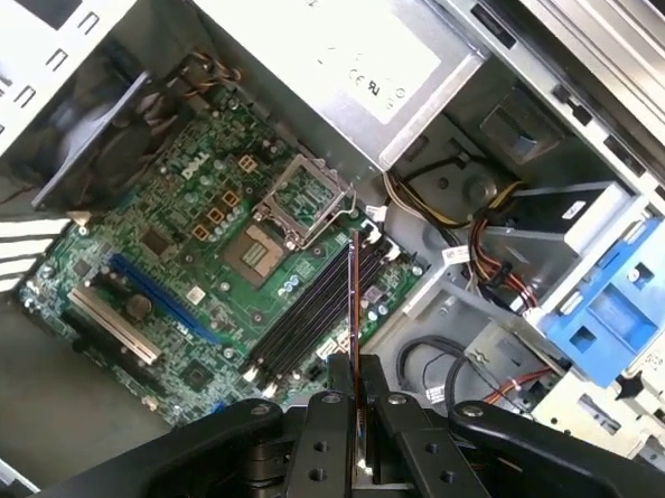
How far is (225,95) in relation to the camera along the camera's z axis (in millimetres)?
352

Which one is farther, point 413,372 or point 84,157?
point 413,372

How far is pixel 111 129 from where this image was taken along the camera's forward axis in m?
0.227

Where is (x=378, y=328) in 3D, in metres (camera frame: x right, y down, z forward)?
(0.040, 0.069, 0.385)

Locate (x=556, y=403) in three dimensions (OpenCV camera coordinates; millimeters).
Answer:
(119, 82, 236)

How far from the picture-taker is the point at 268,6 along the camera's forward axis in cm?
21.3

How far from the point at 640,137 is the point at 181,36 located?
0.254 m

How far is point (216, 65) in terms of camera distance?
0.960 feet

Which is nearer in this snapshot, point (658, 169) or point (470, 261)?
point (658, 169)

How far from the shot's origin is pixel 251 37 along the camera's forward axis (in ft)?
0.701

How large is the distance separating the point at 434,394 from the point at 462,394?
0.089 ft

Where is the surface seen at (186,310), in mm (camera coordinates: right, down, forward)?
(-121, 51, 363)

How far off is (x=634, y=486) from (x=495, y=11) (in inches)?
8.02

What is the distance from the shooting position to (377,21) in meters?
0.217

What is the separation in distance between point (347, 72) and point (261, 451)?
0.179 meters

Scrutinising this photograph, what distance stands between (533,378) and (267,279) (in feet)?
0.725

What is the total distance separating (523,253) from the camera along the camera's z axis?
305 millimetres

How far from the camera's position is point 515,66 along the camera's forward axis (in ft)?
0.699

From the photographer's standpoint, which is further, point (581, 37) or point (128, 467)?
point (581, 37)

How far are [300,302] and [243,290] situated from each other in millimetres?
49

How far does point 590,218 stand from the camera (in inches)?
9.05

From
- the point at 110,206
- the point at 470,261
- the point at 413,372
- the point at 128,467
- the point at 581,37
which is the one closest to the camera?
the point at 128,467

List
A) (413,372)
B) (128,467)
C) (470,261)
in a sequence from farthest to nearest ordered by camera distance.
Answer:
(413,372), (470,261), (128,467)
